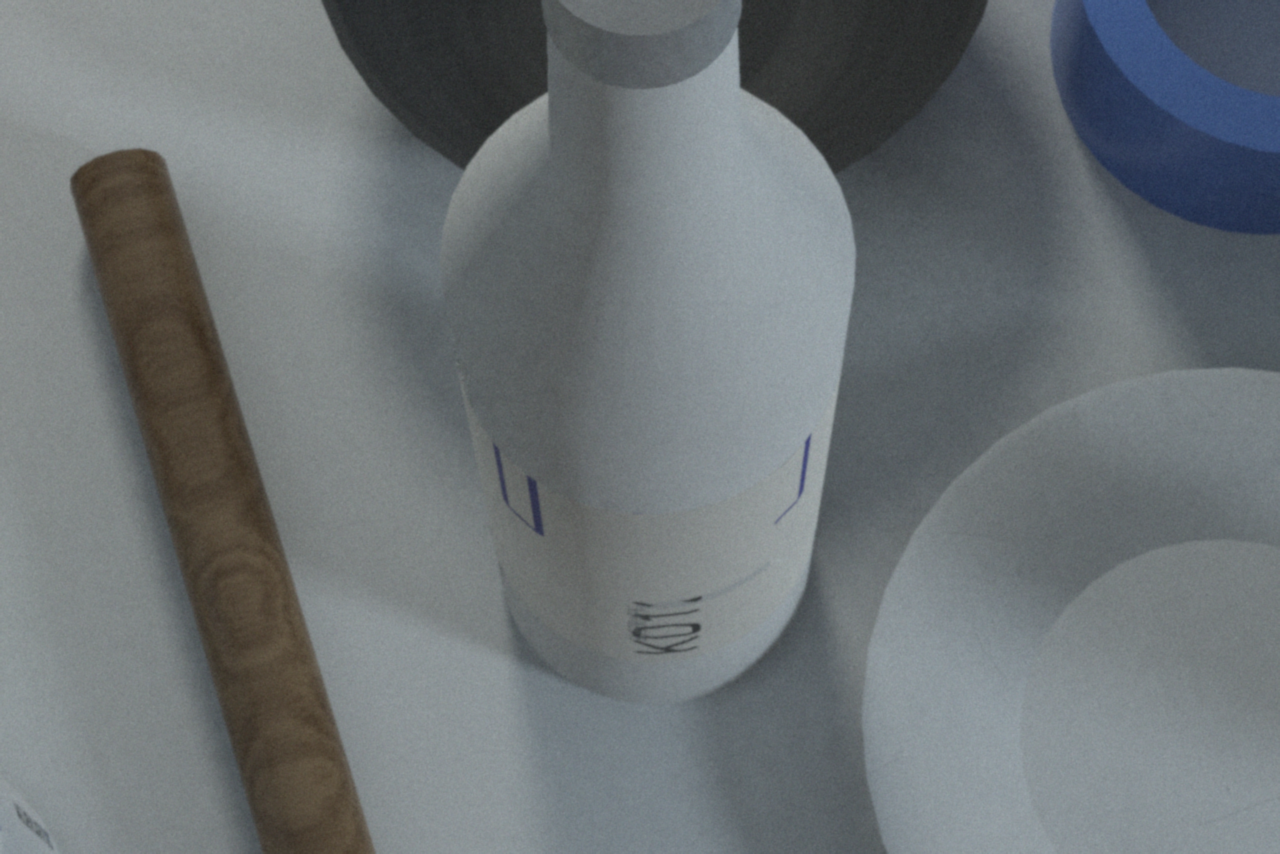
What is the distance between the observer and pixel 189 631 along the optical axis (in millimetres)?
681

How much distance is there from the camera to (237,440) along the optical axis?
675mm

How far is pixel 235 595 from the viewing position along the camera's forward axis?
2.156 ft

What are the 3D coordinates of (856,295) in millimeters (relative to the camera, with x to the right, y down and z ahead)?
(55, -33, 708)

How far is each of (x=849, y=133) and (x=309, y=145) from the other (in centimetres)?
14.1

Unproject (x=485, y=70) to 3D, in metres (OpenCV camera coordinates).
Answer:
(-0.040, -0.092, 0.721)

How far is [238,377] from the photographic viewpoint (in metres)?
0.70

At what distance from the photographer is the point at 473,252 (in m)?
0.49

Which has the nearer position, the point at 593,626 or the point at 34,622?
the point at 593,626

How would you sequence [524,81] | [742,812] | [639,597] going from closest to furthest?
1. [639,597]
2. [742,812]
3. [524,81]

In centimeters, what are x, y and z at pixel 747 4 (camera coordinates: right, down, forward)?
(2.8, -11.1, 73.2)

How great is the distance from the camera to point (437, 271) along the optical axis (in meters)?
0.71

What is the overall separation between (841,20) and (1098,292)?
0.10 m

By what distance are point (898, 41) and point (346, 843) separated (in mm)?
244

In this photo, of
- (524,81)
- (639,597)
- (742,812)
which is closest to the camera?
(639,597)

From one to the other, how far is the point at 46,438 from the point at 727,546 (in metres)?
0.21

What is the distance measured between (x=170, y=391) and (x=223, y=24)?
11.5 centimetres

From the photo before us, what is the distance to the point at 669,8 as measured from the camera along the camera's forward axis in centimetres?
39.9

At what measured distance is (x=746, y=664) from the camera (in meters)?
0.67

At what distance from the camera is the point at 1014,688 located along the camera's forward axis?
668mm

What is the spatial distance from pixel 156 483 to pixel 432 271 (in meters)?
0.09
